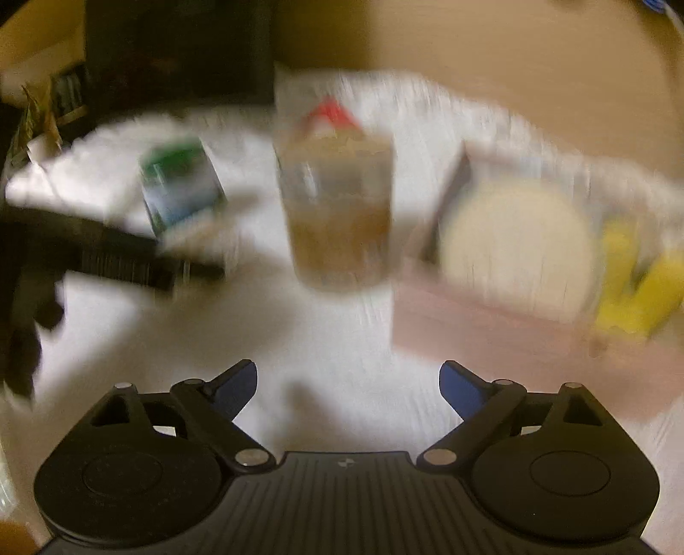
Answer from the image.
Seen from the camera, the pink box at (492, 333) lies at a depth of 5.4 in.
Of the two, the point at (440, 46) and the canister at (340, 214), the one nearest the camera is the canister at (340, 214).
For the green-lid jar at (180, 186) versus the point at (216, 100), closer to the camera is the green-lid jar at (180, 186).
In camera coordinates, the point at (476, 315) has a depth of 5.4 in.
